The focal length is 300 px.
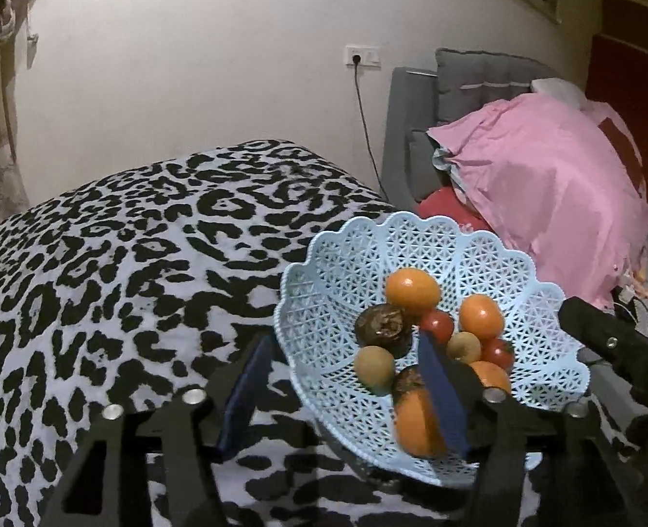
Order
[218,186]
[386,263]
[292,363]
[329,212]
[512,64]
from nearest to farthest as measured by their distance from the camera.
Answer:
[292,363] < [386,263] < [329,212] < [218,186] < [512,64]

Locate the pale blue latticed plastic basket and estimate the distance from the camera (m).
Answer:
[532,289], 0.206 m

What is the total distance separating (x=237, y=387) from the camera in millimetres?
81

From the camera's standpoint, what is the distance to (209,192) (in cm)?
37.2

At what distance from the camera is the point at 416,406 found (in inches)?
5.76

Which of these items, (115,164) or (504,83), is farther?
(504,83)

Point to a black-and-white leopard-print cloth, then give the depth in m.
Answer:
(129, 255), 0.265 m

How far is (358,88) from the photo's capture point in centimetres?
116.3

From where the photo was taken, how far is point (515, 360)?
19.0 centimetres

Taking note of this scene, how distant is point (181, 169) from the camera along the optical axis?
0.433 metres

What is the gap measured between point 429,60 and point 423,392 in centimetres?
157.6

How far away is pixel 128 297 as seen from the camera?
0.229 m

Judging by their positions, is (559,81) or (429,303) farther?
(559,81)

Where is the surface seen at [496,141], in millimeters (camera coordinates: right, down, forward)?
(691, -497, 989)

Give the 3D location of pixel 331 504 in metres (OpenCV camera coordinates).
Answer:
(0.001, 0.134, 0.126)

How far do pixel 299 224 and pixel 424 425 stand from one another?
23.9cm

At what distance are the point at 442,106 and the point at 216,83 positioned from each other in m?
0.984

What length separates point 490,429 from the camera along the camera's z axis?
60 mm

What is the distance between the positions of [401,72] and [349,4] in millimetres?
407
